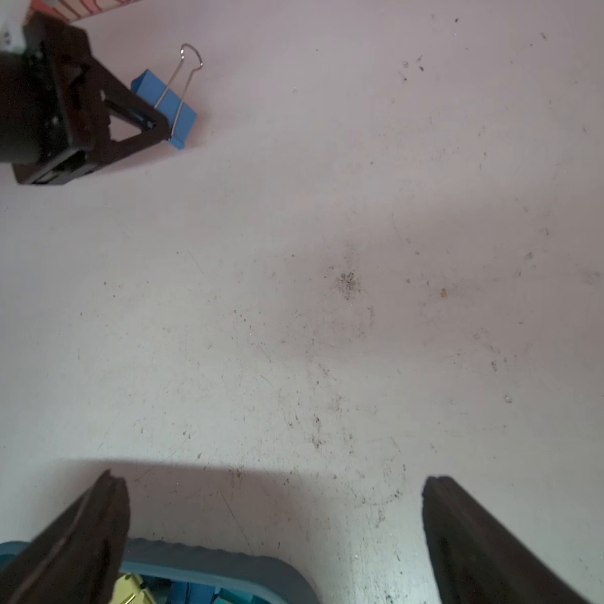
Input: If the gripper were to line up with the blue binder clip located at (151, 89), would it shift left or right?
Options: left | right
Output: left
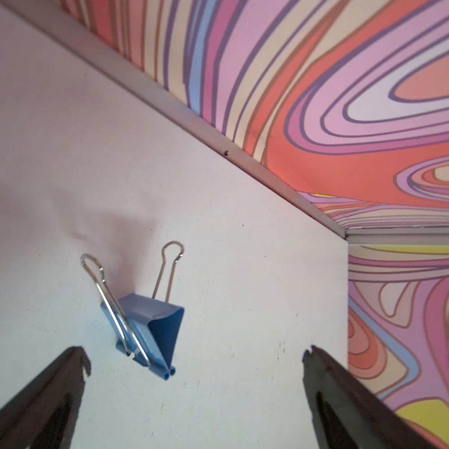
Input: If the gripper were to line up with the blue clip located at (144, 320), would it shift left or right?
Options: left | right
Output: left
